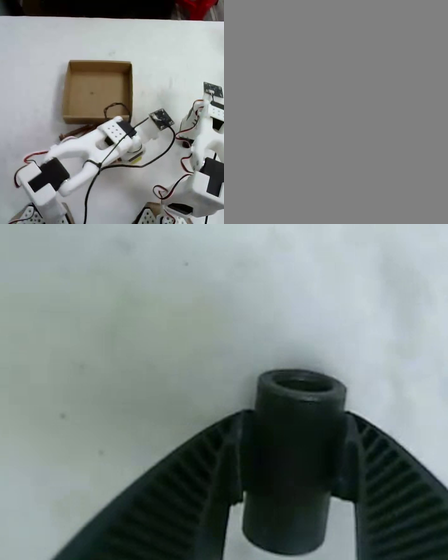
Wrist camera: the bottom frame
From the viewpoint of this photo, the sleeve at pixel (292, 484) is 4.7 inches away.
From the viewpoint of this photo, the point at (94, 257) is 4.5 inches away.
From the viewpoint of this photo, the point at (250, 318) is 4.5 inches away.
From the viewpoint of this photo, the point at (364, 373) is 4.6 inches away.
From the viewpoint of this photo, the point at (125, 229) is 4.3 inches away.
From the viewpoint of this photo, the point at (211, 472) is 4.3 inches away.
